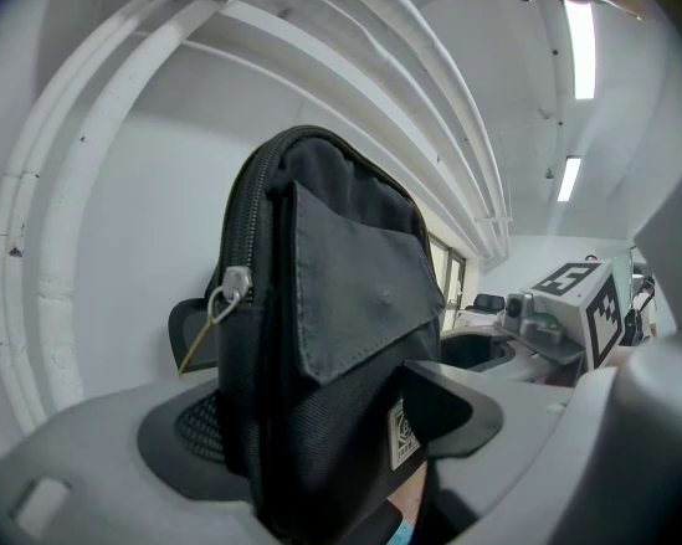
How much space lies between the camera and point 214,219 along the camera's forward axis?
0.511m

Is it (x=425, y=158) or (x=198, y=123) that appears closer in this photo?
(x=198, y=123)

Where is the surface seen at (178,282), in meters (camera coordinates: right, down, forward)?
(-0.492, 0.029, 0.453)

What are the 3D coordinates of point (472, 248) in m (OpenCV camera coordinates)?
(2.137, -0.386, 2.719)

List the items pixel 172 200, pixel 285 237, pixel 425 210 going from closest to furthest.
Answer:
pixel 285 237 → pixel 172 200 → pixel 425 210

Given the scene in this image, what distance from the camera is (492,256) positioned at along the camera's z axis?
358.8cm

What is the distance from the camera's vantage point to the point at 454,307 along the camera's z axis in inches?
124.44

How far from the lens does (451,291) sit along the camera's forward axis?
9.943 ft

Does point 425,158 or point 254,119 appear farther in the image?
point 425,158

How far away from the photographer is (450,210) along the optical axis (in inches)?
72.95

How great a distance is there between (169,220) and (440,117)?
1.299m

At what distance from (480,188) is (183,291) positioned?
2152 millimetres

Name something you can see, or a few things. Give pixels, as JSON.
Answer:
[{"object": "bag", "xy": [328, 333]}]

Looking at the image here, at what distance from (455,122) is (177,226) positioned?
1.386 metres

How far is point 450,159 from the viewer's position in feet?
3.495

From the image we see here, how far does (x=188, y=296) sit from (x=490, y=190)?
6.923 ft

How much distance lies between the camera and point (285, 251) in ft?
0.251

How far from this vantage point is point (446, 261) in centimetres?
272.9
